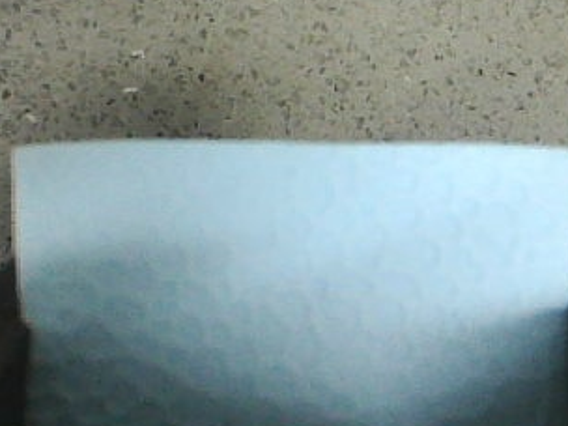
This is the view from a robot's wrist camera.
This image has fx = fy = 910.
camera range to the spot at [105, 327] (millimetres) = 95
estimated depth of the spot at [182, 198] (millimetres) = 94
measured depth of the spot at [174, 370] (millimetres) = 95
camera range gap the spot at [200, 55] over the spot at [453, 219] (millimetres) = 175
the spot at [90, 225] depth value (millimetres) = 94
